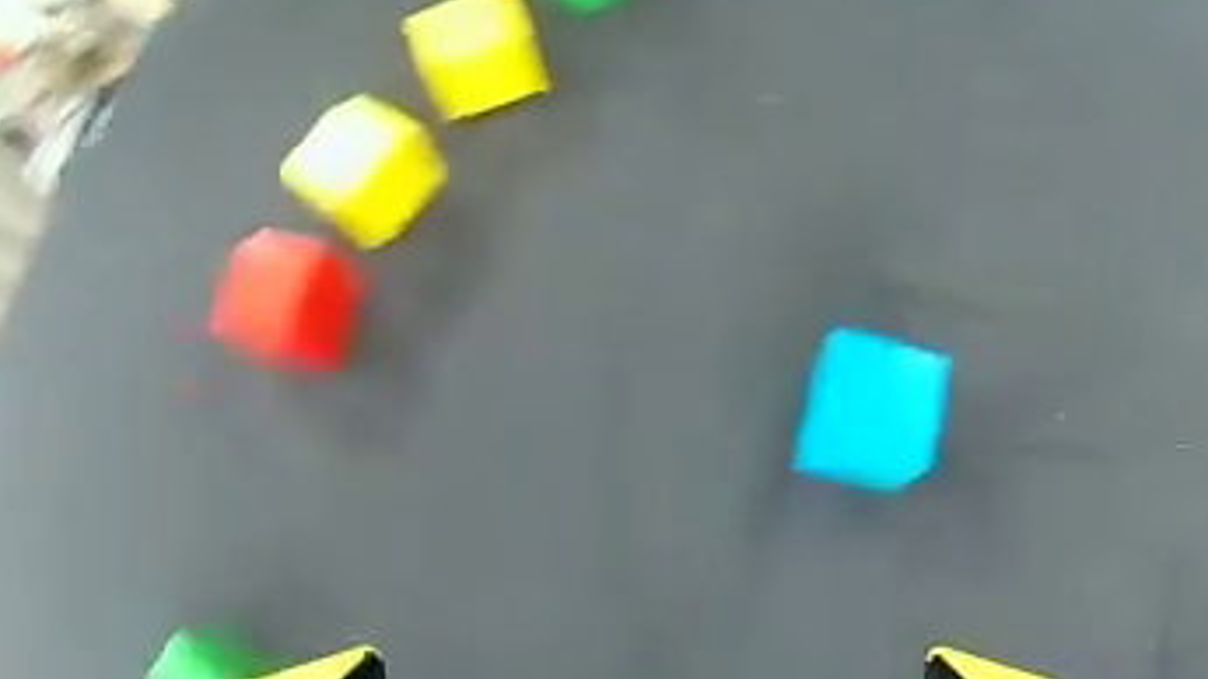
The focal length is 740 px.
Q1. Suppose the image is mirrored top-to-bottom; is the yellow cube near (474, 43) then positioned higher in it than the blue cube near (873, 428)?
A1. no

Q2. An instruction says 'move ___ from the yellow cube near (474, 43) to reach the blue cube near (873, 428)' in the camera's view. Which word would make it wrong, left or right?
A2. left

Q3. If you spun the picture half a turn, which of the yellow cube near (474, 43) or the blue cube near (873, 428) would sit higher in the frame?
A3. the blue cube

